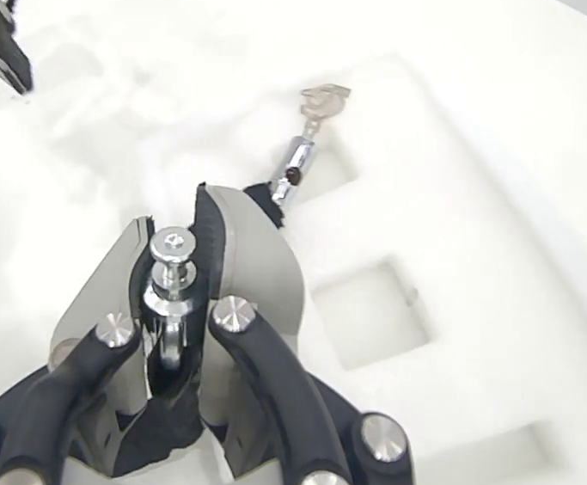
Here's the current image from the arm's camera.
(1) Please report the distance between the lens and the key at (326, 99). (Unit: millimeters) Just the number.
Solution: 272
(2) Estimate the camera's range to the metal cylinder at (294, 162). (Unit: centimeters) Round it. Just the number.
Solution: 26
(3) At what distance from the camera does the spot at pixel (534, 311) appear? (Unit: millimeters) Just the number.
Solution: 231
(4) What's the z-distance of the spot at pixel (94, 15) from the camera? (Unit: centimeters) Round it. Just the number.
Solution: 36
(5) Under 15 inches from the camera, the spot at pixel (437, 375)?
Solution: Yes.
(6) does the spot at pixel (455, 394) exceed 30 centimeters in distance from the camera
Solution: No.
